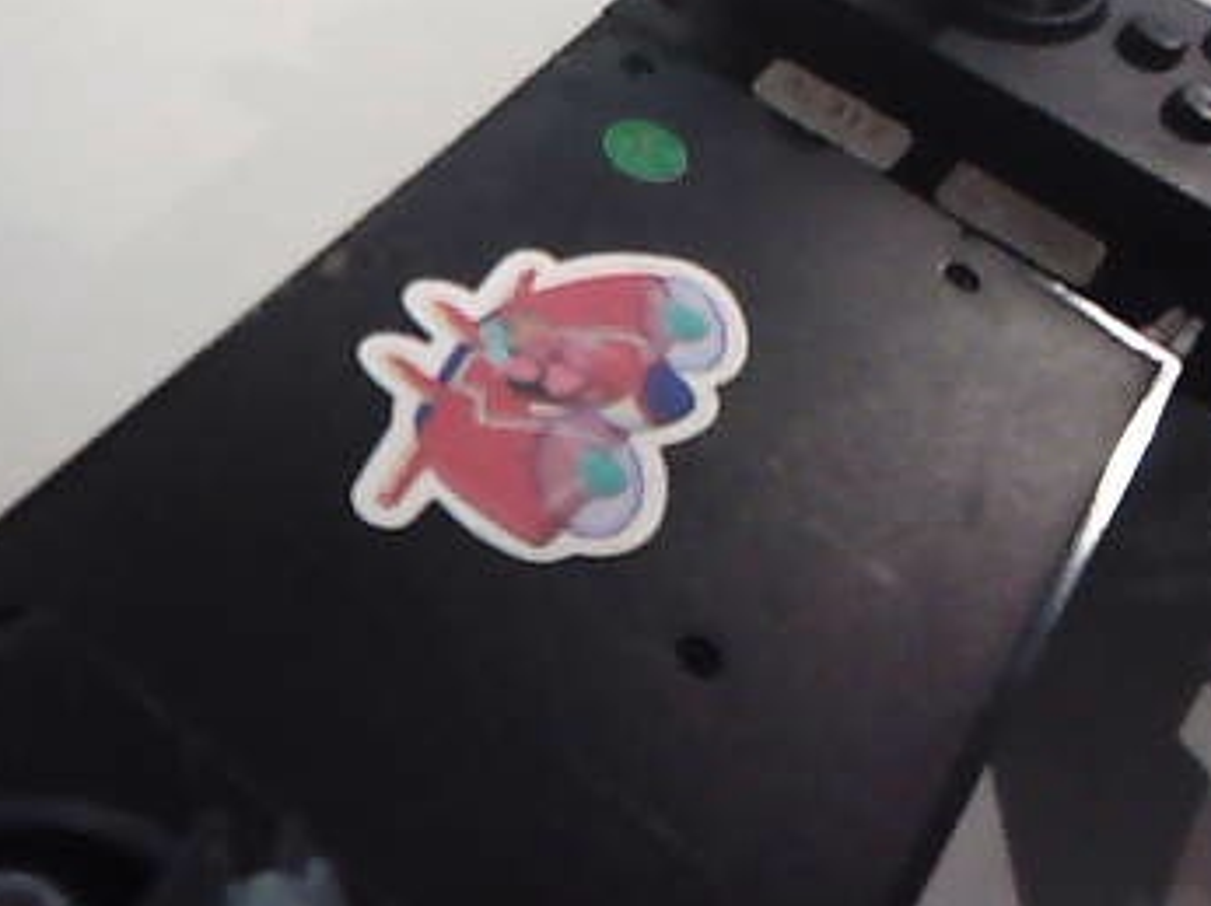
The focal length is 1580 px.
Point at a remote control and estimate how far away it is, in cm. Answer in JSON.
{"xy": [715, 561], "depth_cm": 15.2}
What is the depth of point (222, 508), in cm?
14.0
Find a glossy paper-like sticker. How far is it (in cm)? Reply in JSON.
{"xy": [554, 397], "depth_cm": 16.0}
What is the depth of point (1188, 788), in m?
0.190
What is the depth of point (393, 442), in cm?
15.0
